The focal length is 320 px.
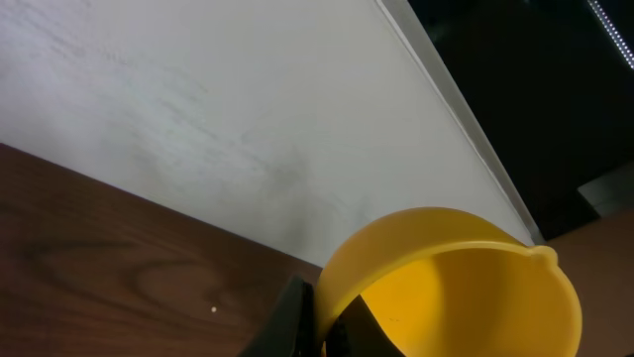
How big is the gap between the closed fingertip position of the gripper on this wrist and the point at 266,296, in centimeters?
43.2

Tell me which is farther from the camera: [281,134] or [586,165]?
[586,165]

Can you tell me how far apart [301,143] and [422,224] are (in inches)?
12.42

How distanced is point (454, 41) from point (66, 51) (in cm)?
41.9

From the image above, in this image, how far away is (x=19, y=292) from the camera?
26.6 centimetres

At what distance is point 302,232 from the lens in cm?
53.8

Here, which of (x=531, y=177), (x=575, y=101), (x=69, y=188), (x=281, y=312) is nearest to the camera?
(x=281, y=312)

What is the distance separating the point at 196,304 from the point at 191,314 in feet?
0.048

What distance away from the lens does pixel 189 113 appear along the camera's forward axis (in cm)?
32.8

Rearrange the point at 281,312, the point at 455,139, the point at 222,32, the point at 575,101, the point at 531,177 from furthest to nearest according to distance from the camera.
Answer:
the point at 531,177 → the point at 575,101 → the point at 455,139 → the point at 222,32 → the point at 281,312

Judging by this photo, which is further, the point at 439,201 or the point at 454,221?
the point at 439,201

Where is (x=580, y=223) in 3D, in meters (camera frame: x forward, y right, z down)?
(0.791, 0.647, 0.111)

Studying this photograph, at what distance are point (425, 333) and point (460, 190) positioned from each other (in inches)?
18.33

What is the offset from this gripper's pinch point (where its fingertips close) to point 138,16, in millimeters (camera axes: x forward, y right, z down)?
(159, -144, -163)

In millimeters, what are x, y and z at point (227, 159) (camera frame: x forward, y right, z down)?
(384, -110, -24)

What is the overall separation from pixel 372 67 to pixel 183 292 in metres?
0.336

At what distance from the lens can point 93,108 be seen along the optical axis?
30.5 centimetres

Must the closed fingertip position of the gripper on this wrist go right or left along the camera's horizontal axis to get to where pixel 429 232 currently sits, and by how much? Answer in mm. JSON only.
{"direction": "right", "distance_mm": 27}

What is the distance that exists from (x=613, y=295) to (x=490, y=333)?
810 mm

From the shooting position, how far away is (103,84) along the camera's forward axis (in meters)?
0.290

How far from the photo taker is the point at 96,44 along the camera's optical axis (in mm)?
263

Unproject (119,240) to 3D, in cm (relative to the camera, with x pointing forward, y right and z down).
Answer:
(35.5, -22.2, 6.8)

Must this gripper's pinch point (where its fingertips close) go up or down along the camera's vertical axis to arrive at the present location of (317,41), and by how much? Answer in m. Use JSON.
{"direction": "up", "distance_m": 0.160}

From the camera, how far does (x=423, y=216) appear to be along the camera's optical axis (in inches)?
3.26

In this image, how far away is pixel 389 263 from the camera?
71 millimetres

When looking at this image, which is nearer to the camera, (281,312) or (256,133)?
(281,312)

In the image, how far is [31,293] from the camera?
27.2cm
